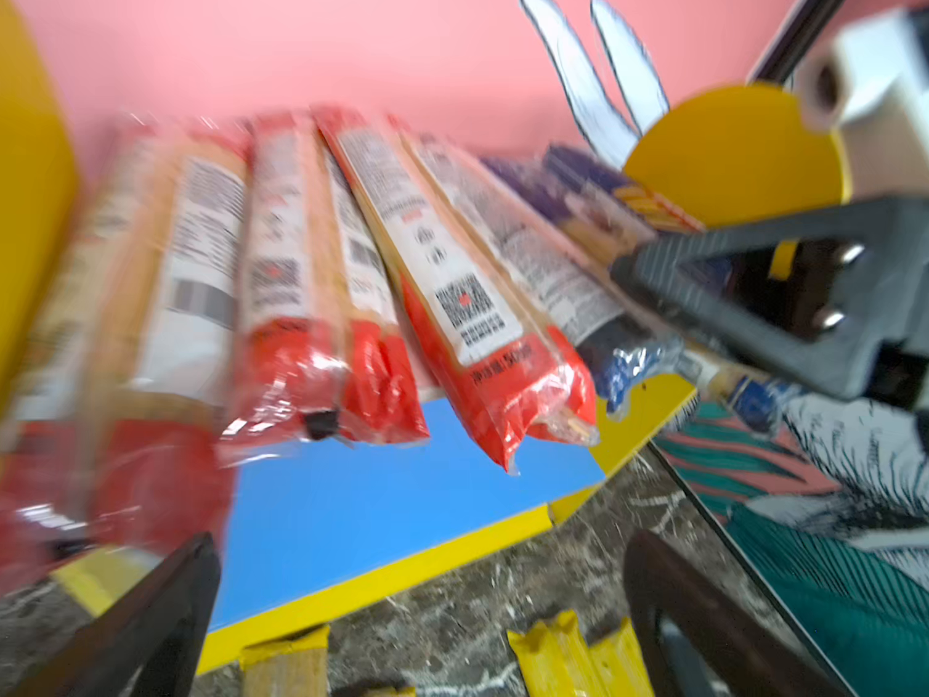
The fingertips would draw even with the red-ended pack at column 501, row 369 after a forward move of 93 mm.
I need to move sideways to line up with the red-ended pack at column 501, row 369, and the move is 37 mm right.
